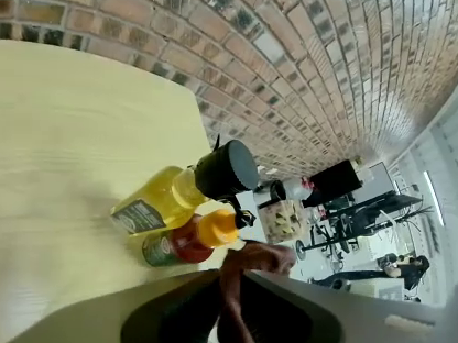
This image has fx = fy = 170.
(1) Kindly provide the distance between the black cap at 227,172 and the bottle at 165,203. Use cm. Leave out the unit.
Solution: 6.6
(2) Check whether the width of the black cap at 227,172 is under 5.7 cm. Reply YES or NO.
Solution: YES.
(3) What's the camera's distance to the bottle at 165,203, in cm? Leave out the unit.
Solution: 12.8
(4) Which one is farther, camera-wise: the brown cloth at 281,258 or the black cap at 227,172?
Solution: brown cloth
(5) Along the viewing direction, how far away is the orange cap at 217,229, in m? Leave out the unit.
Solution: 0.133
